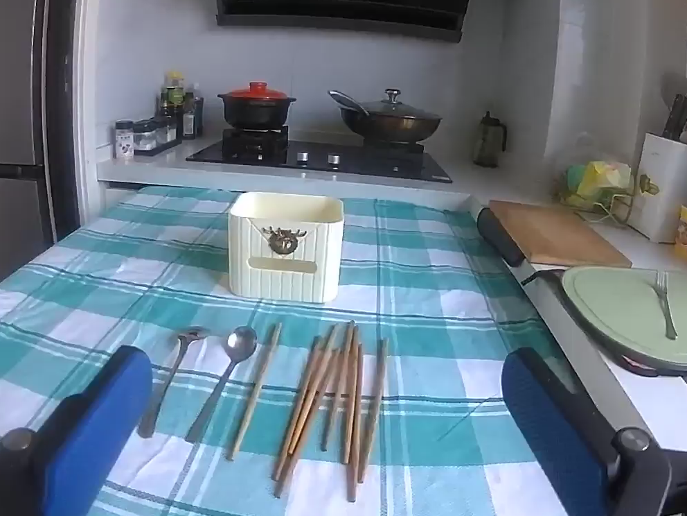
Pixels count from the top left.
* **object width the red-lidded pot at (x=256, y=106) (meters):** 0.21
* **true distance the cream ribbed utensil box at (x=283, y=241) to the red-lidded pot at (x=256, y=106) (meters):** 0.79
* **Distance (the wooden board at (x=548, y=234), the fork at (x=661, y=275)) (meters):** 0.24
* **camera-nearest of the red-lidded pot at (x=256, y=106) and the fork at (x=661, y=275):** fork
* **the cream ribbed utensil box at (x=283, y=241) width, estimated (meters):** 0.16
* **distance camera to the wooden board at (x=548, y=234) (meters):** 0.73
